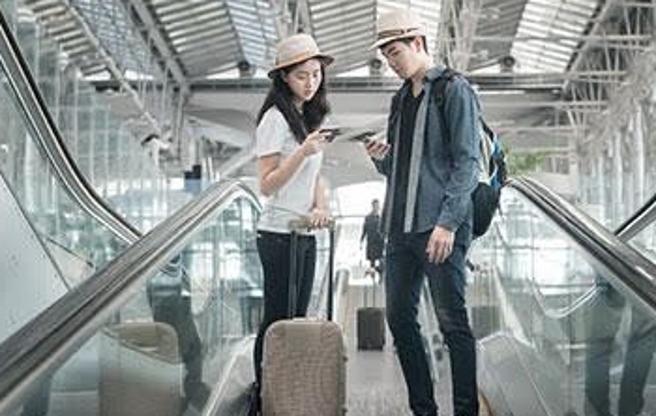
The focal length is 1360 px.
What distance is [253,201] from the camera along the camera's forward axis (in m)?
7.80

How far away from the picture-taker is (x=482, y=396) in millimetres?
6856

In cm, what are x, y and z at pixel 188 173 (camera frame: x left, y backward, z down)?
(281, -2756, -70)

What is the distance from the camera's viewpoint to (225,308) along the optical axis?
20.1 feet

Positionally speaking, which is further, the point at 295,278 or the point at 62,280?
the point at 62,280

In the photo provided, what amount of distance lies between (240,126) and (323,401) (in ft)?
97.8

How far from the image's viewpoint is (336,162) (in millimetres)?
41036

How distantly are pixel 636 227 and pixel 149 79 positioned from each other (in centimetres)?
2226

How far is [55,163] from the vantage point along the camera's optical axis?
7437 millimetres

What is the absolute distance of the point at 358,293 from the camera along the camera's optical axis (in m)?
17.4

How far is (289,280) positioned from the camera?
5.53 meters

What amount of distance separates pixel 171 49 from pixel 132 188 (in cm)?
1715

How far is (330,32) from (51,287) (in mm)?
23308

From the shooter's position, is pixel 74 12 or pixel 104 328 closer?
pixel 104 328

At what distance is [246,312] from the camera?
706 cm

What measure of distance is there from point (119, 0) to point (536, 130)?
14.0 metres

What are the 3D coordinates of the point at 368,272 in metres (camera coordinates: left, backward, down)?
(-0.54, -18.40, 0.87)

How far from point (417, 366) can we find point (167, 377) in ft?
4.40

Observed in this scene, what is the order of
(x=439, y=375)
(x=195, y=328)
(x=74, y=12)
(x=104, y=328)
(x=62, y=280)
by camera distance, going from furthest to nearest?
(x=74, y=12) > (x=439, y=375) > (x=62, y=280) > (x=195, y=328) > (x=104, y=328)

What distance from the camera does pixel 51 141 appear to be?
7.31 meters

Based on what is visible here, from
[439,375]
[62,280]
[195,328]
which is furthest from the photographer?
[439,375]

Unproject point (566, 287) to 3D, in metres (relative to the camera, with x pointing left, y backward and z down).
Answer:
(-0.90, -5.12, 0.30)

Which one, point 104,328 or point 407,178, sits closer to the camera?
point 104,328
